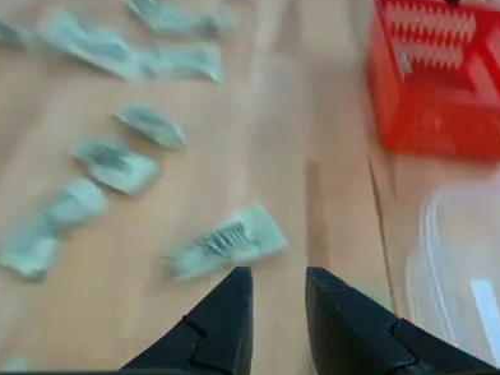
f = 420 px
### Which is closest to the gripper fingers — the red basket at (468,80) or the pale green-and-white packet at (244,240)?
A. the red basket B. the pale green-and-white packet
B

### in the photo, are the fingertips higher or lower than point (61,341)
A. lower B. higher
B

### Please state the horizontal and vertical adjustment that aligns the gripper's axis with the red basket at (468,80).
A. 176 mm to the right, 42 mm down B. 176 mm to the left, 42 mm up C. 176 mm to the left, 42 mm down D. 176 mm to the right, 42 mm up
D

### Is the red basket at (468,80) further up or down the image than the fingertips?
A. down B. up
B

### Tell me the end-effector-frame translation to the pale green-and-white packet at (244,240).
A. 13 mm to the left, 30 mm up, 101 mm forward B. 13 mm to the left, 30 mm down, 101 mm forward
B

